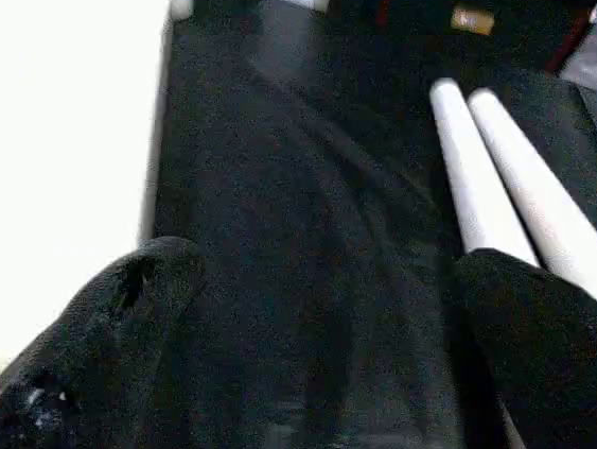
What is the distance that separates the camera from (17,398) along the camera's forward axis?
0.053 metres

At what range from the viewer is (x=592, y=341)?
67 millimetres

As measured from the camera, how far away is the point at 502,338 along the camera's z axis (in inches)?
3.38

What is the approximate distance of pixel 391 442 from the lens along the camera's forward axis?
16.6 centimetres

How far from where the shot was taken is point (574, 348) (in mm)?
70

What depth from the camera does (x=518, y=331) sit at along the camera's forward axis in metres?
0.082

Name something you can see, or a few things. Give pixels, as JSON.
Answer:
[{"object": "loose legs", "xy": [471, 170]}]

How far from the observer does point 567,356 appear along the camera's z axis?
71 mm
